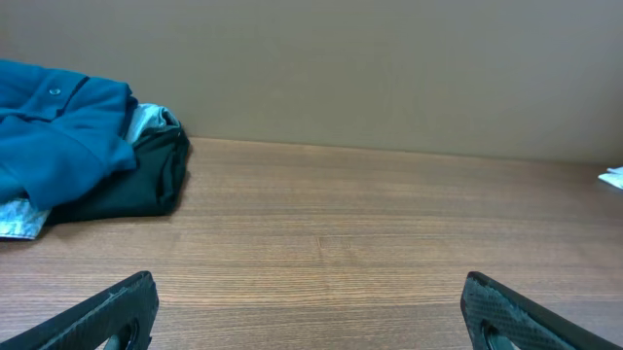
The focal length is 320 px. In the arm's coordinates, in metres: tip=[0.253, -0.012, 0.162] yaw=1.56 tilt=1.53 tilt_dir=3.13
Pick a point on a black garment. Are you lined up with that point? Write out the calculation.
Black garment: pixel (137, 192)
Going straight down, the gripper lands: below the image
Gap right in the image ≈ -0.186 m
Gap up in the image ≈ 0.244 m
Image right, in the arm's axes = (cos(yaw), sin(yaw)) = (cos(1.56), sin(1.56)) = (0.011, 1.000)
Image up, in the arm's axes = (-sin(yaw), cos(yaw)) = (-1.000, 0.011)
Move = gap right * image right + gap up * image up = -0.186 * (0.011, 1.000) + 0.244 * (-1.000, 0.011) = (-0.246, -0.183) m
Goal = tip + move = (0.253, -0.012) + (-0.246, -0.183) = (0.007, -0.195) m
Length of the move = sqrt((-0.246)^2 + (-0.183)^2) = 0.307 m
Lined up (within 0.02 m)? 0.307 >= 0.02, so no
